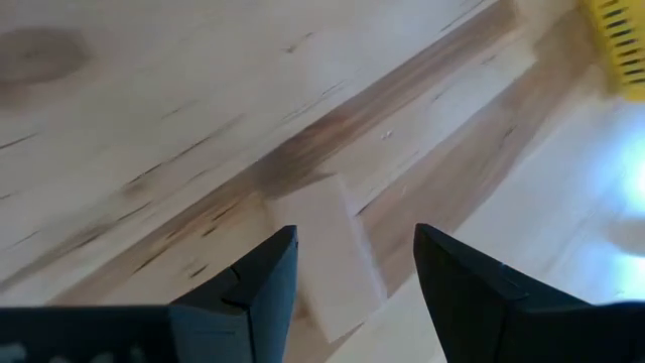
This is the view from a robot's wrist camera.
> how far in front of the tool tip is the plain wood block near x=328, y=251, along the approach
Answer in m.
0.028 m
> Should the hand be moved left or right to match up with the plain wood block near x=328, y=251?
left
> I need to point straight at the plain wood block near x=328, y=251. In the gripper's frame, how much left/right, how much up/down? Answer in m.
0.011 m to the left, then 0.023 m down
